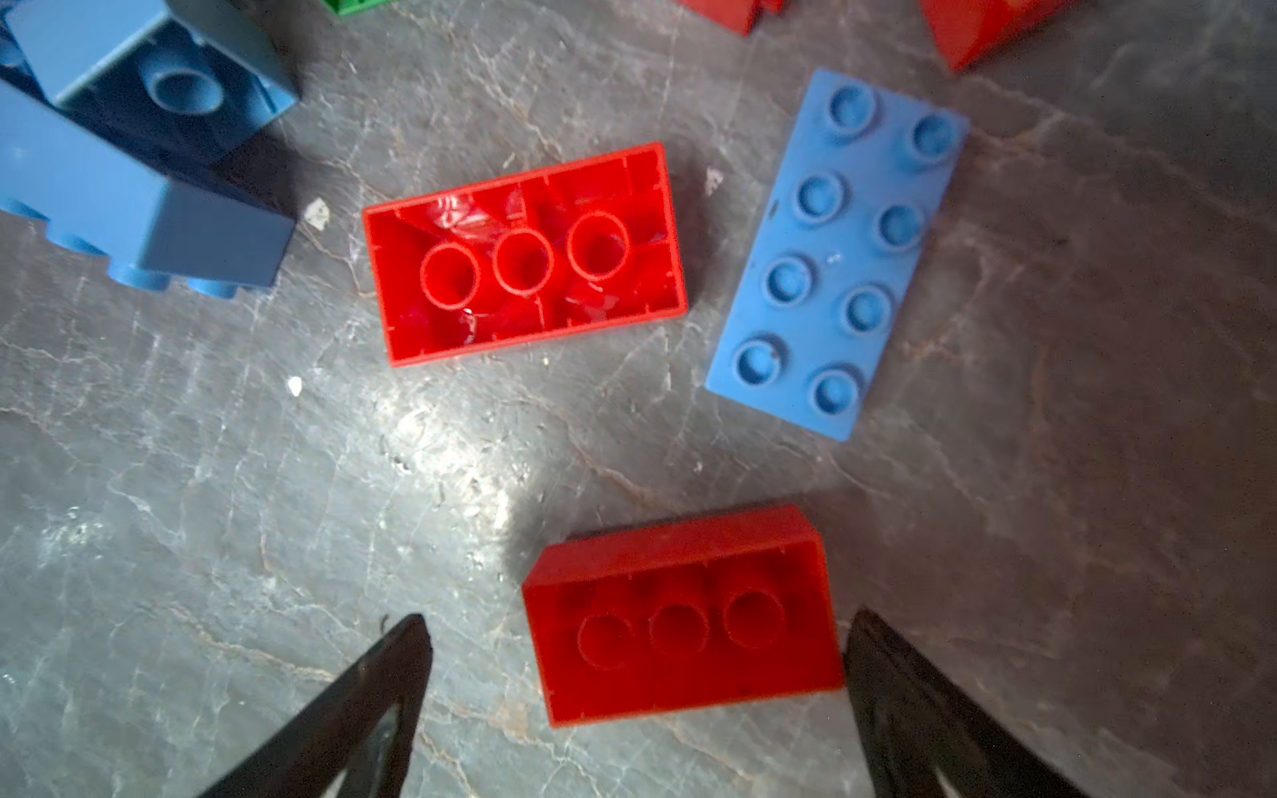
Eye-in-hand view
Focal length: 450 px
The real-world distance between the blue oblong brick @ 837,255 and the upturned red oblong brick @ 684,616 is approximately 7.9 centimeters.
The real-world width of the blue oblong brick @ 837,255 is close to 3.2 centimeters.
